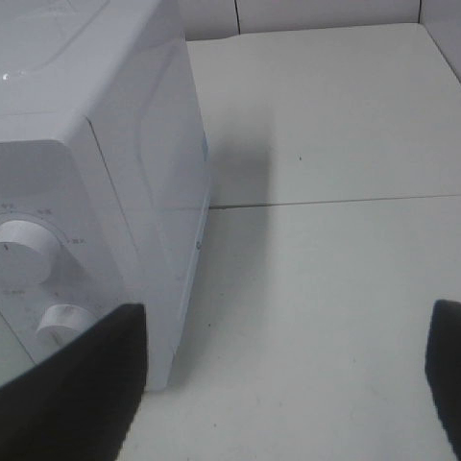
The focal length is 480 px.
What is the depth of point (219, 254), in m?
0.535
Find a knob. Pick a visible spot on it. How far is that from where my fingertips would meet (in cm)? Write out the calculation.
Where the fingertips would meet: at (288, 336), depth ≈ 12.0 cm
Knob: at (21, 254), depth ≈ 27.3 cm
Ahead = object depth - fingertip depth = 27.3 - 12.0 = 15.3 cm
Right of the fingertips ≈ -15.0 cm
Down from the fingertips ≈ -0.7 cm
Straight-line distance = √(ahead² + right² + down²) = √(15.3² + (-15.0)² + (-0.7)²) = 21.4 cm
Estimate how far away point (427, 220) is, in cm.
56.0
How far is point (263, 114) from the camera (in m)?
0.784
